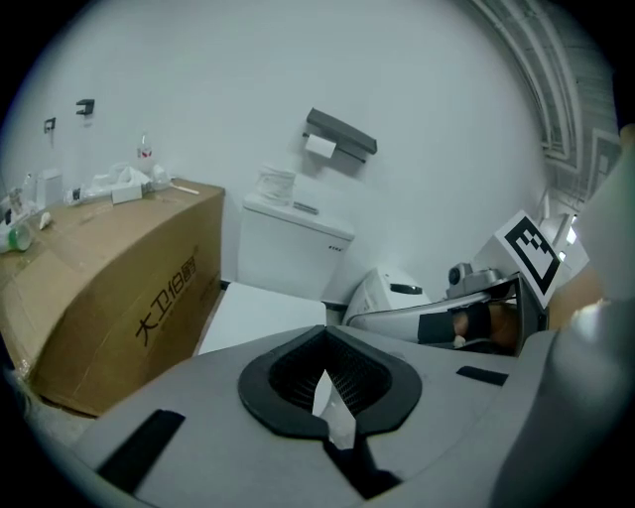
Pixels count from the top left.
Let me know the depth of the lid at [258, 314].
a: 893 millimetres
b: 429 millimetres
c: 1859 millimetres
b

What's the distance to point [206, 180] from the camera position?
a: 292 millimetres
b: 544 millimetres
c: 1014 millimetres
b

which one is more distant point [223, 190] or point [379, 230]
a: point [379, 230]
b: point [223, 190]
a

